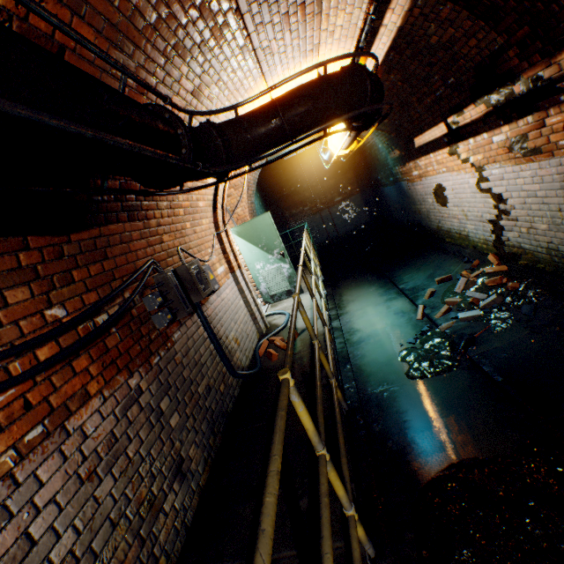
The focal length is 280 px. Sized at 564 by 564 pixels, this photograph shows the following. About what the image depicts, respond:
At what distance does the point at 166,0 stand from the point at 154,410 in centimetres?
319

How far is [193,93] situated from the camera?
10.3 ft

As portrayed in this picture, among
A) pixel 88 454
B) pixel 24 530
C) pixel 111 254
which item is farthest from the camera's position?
pixel 111 254

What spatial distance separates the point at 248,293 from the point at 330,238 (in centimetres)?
875

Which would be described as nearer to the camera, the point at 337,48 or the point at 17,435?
the point at 17,435

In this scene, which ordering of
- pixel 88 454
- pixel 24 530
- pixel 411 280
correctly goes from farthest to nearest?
pixel 411 280, pixel 88 454, pixel 24 530

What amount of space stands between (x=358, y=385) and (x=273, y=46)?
4.78 m

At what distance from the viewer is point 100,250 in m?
2.29

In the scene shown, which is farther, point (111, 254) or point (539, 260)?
point (539, 260)

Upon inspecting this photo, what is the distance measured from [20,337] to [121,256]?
3.55 ft

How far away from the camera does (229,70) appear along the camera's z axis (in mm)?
3414

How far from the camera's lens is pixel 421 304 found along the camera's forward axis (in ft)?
19.1

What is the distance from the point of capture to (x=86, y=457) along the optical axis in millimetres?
1739

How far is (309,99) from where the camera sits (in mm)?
2691

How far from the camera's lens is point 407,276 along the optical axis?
294 inches

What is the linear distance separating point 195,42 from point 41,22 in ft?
4.87

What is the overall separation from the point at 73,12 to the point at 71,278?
159 centimetres

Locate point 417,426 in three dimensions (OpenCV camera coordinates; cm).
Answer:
(164, 176, 343)

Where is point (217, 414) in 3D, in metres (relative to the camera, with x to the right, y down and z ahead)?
(-0.74, 1.52, 3.22)

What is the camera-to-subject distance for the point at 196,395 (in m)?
3.00

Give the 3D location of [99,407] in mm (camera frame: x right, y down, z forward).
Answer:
(-1249, 858, 1926)

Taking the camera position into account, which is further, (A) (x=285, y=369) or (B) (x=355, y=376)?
(B) (x=355, y=376)

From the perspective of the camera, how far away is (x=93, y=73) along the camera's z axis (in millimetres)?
1930
